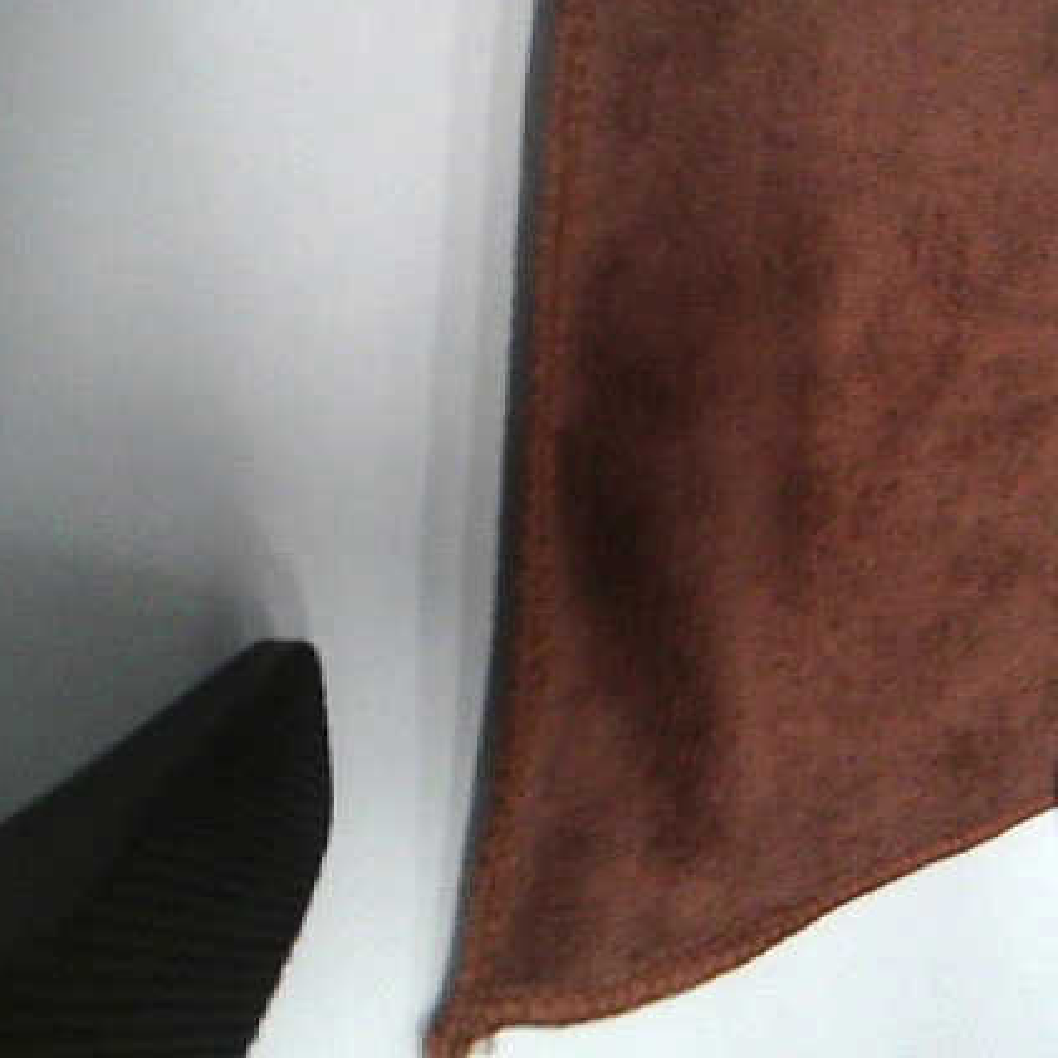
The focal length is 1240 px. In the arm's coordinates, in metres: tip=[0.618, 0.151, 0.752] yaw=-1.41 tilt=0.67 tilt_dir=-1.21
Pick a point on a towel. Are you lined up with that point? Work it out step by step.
Towel: at (976, 355)
Going straight down, the gripper lands at: (536, 628)
Offset right in the image ≈ 0.082 m
Offset up in the image ≈ 0.022 m
Image right, in the arm's axes = (cos(yaw), sin(yaw)) = (cos(-1.41), sin(-1.41)) = (0.160, -0.987)
Image up, in the arm's axes = (-sin(yaw), cos(yaw)) = (0.987, 0.160)
Move = offset right × image right + offset up × image up = 0.082 × (0.160, -0.987) + 0.022 × (0.987, 0.160) = (0.035, -0.077) m
Target = tip + move = (0.618, 0.151) + (0.035, -0.077) = (0.653, 0.074) m
Length of the move = √(0.035² + (-0.077)²) = 0.085 m
Lined up (within 0.02 m)? 0.085 ≥ 0.02, so no
